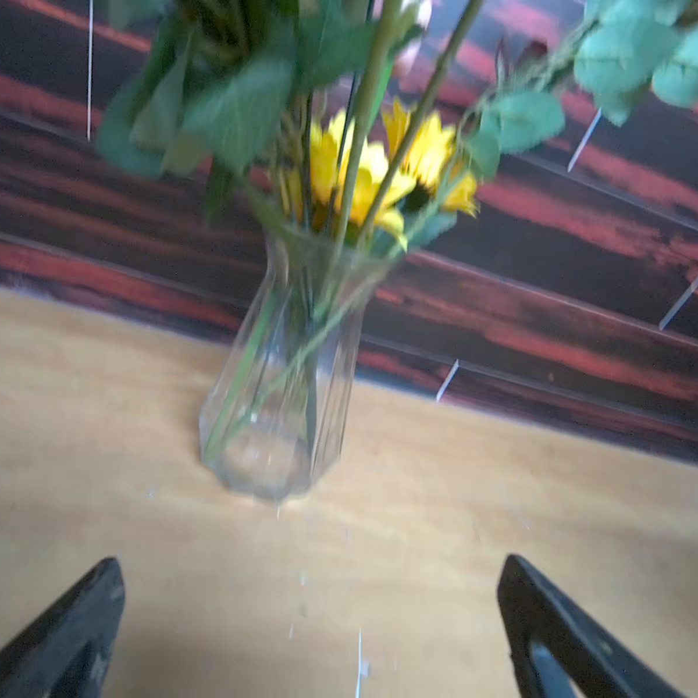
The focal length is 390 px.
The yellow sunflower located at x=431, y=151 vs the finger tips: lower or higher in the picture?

higher

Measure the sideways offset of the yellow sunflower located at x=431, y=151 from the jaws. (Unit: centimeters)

7.1 cm to the right

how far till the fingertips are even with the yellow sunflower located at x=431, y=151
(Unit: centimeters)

17.8 cm

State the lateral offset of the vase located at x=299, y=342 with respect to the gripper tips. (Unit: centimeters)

0.2 cm to the left

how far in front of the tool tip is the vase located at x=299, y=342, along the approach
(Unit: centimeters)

14.9 cm

